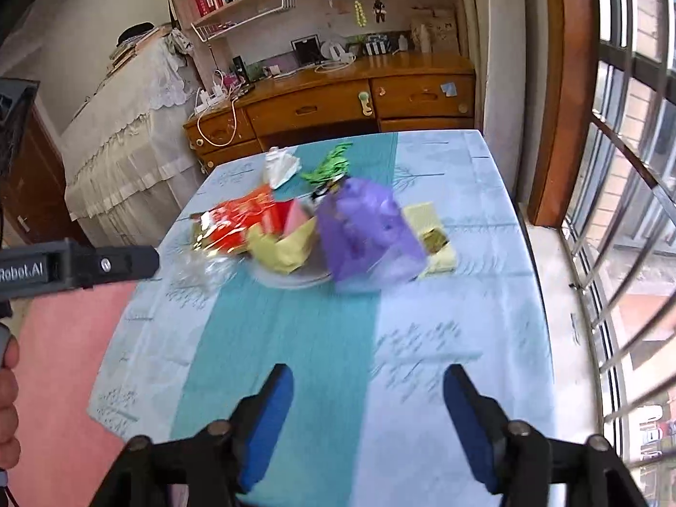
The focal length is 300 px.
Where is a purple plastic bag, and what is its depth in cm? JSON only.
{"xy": [370, 245], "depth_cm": 27.7}
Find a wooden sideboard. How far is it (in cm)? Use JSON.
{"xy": [413, 91], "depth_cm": 78.5}
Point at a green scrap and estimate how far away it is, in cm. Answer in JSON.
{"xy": [333, 165], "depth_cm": 44.8}
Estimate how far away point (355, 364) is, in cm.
28.8
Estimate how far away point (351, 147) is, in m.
0.56
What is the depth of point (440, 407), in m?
0.25
